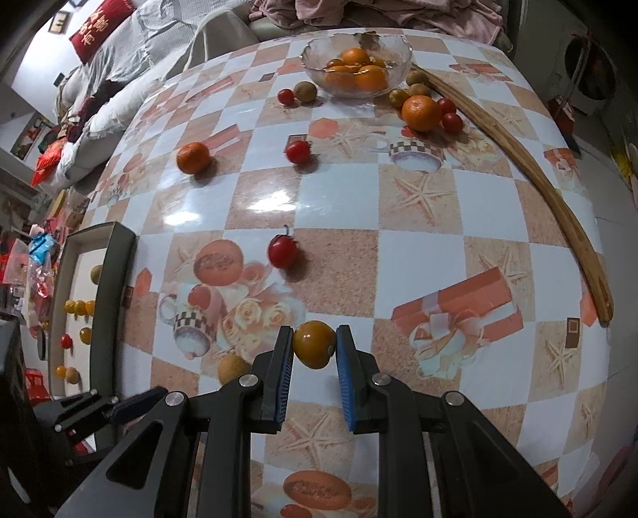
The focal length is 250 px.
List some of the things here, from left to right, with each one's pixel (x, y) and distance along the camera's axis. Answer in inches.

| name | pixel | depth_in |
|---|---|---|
| red cherry tomato | [282, 250] | 6.6 |
| red cherry tomato | [286, 97] | 8.9 |
| red cherry tomato | [298, 152] | 7.7 |
| orange tangerine | [341, 77] | 6.9 |
| orange tangerine | [372, 78] | 6.8 |
| orange tangerine | [420, 113] | 6.5 |
| red cherry tomato | [446, 105] | 6.7 |
| red cherry tomato | [451, 122] | 6.7 |

